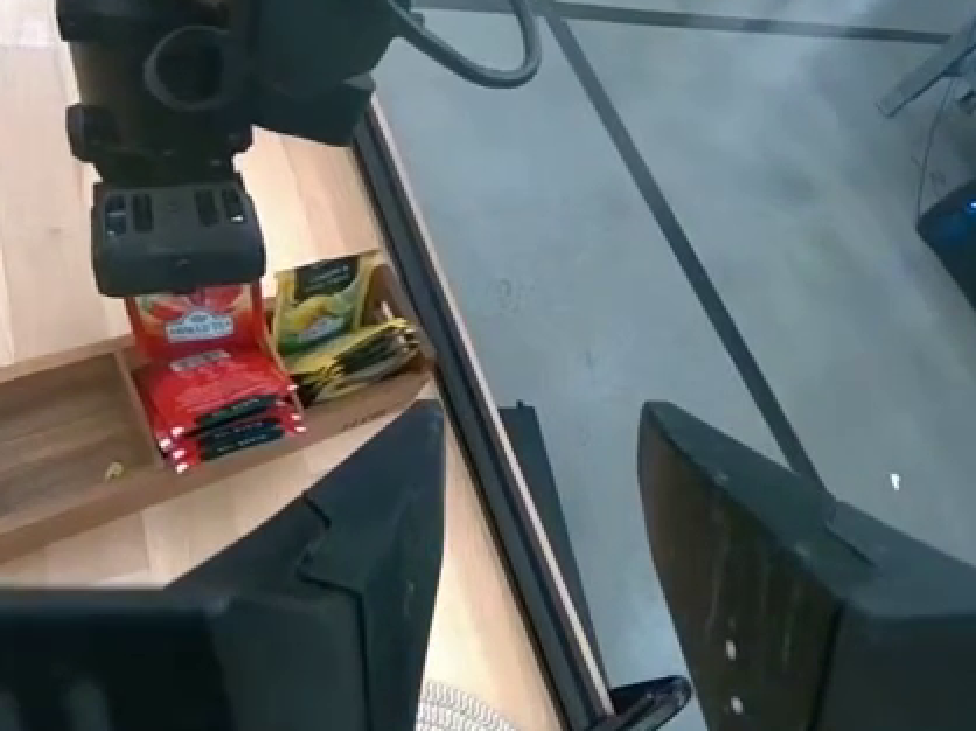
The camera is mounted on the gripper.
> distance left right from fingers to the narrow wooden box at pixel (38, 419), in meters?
Approximately 0.233 meters to the left.
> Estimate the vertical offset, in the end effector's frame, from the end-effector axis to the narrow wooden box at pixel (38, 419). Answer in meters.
Go 0.132 meters down.
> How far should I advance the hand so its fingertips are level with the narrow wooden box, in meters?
Approximately 0.255 meters.
